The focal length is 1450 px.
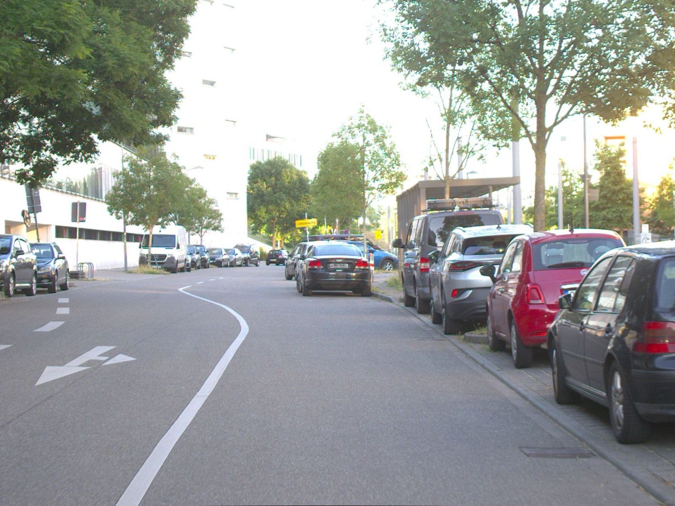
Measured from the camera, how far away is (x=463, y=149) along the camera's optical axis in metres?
33.2

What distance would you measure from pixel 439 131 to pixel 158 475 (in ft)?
82.7

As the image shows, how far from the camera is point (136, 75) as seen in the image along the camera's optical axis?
30991 millimetres

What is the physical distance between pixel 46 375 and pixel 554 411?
5532 millimetres

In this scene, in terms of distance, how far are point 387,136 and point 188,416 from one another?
164 feet

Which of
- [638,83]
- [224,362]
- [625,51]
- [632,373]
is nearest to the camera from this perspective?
[632,373]

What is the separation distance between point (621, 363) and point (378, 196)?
50.2 metres

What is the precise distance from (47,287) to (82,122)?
566cm

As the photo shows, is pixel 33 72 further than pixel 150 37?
No

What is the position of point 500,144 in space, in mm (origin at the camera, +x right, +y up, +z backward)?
(3737, 2483, -33281)

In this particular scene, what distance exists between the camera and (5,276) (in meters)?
34.5

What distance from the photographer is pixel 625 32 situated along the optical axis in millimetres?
18547

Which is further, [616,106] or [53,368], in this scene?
[616,106]

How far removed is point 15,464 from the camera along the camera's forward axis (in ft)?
30.6

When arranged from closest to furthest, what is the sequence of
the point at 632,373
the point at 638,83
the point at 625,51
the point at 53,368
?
1. the point at 632,373
2. the point at 53,368
3. the point at 625,51
4. the point at 638,83

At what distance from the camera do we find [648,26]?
1816 centimetres

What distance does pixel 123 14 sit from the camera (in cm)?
3234

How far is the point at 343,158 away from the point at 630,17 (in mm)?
42544

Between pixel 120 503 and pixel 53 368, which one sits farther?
pixel 53 368

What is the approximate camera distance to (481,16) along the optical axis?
1851cm

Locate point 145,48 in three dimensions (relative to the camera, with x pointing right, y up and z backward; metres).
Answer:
(-4.18, 4.43, -31.42)

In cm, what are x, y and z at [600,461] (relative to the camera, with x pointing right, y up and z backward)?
(182, -143, -1005)

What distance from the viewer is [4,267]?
3473 centimetres
